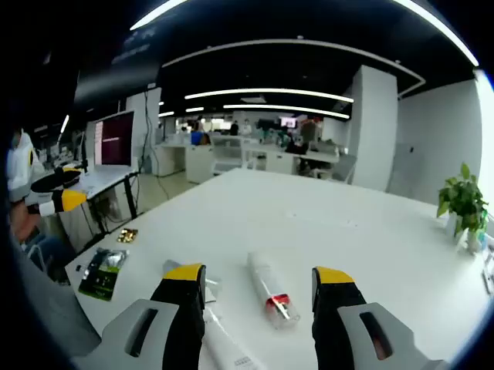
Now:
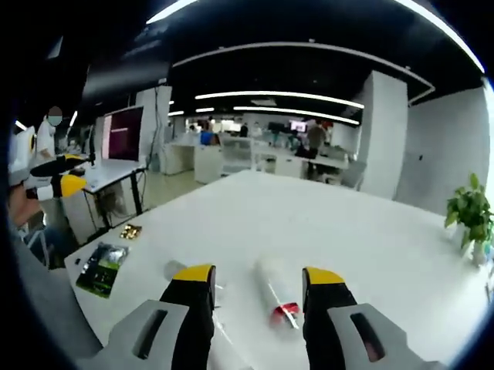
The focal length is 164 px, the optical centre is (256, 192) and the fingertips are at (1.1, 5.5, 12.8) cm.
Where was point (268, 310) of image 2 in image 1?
[262, 302]
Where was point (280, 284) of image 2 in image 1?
[272, 277]
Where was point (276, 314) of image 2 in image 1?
[268, 306]
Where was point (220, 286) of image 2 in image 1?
[214, 281]
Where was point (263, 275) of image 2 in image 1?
[255, 269]
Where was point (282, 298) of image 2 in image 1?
[273, 290]
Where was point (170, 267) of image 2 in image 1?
[166, 266]
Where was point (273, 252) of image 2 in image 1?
[265, 247]
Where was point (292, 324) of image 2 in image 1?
[283, 314]
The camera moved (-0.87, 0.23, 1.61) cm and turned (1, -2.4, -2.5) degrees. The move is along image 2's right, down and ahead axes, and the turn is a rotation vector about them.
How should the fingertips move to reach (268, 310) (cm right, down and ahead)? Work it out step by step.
In image 1: (262, 302)
Lens distortion: too large to triangulate
Depth ≈ 21.6 cm
Right of the camera ≈ 2.0 cm
Down from the camera ≈ 19.2 cm
From the fingertips = (right, down, depth) - fingertips = (2.0, 19.2, 21.6) - (1.1, 5.5, 12.8) = (0.9, 13.7, 8.8) cm
Between the fingers? no
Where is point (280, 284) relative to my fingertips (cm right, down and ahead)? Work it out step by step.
In image 1: (272, 277)
Lens distortion: too large to triangulate
Depth ≈ 23.2 cm
Right of the camera ≈ 3.8 cm
Down from the camera ≈ 14.7 cm
From the fingertips = (right, down, depth) - fingertips = (3.8, 14.7, 23.2) - (1.1, 5.5, 12.8) = (2.7, 9.2, 10.4) cm
Between the fingers? no
